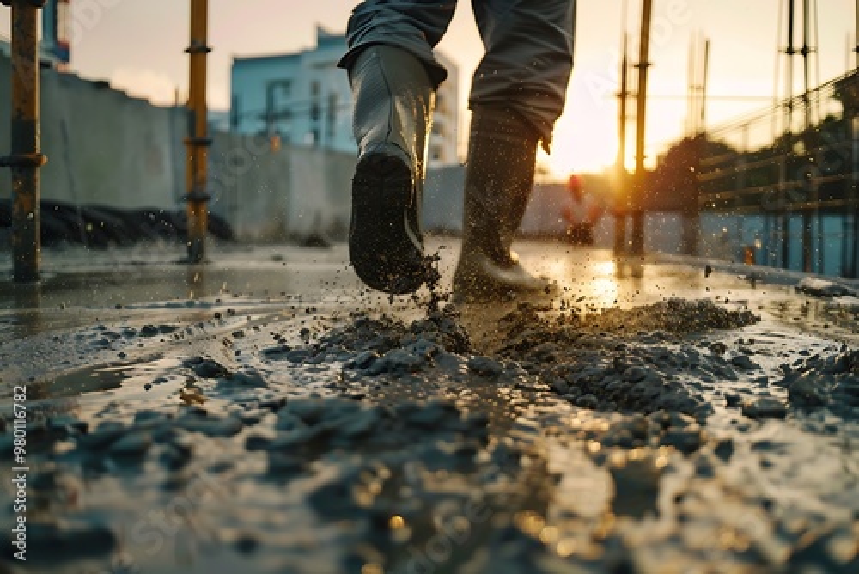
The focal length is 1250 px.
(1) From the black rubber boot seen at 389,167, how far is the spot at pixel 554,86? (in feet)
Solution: 1 foot.
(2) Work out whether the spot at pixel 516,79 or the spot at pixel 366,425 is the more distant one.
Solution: The spot at pixel 516,79.
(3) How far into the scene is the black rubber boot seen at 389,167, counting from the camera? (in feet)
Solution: 6 feet.
